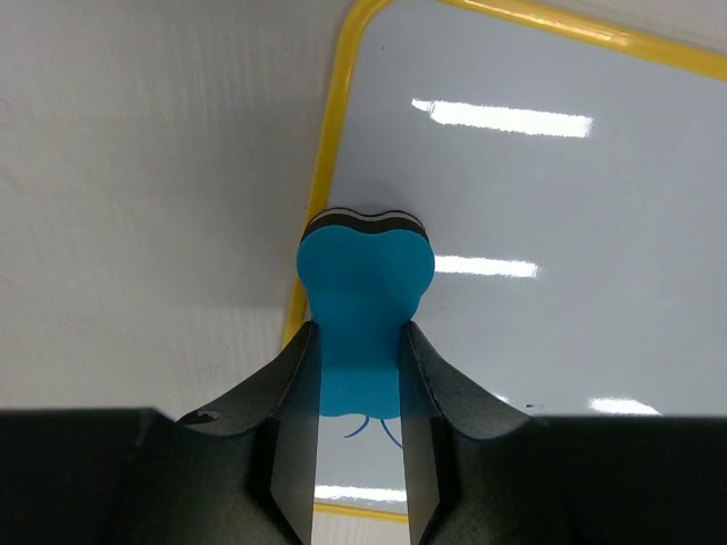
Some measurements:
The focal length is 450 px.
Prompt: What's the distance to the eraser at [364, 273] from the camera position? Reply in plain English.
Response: The eraser at [364, 273] sits about 0.131 m away.

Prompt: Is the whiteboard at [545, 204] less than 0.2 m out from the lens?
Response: yep

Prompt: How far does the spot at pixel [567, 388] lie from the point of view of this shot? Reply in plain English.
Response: The camera is 0.176 m from the spot at pixel [567, 388].

